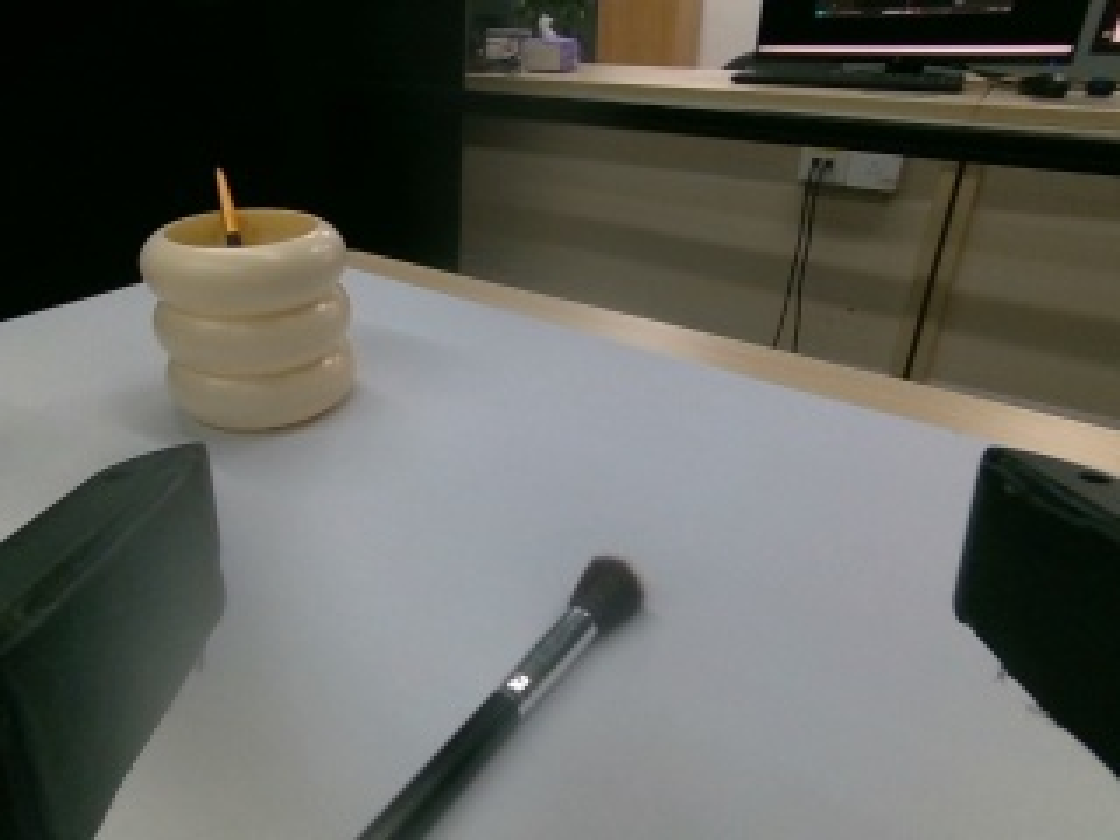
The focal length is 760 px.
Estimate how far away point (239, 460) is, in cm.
37.9
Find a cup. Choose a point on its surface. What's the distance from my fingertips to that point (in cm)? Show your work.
Where the fingertips would meet: at (577, 463), depth ~ 11.2 cm
Cup: at (250, 316), depth ~ 37.2 cm
Forward = object depth - fingertip depth = 37.2 - 11.2 = 26.0 cm
Right of the fingertips ~ -13.9 cm
Down from the fingertips ~ -5.7 cm
Distance = sqrt(forward**2 + right**2 + down**2) = sqrt(26.0**2 + (-13.9)**2 + (-5.7)**2) = 30.0 cm
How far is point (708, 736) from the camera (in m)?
0.237
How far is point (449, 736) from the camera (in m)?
0.237
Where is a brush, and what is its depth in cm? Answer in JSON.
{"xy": [519, 691], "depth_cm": 24.1}
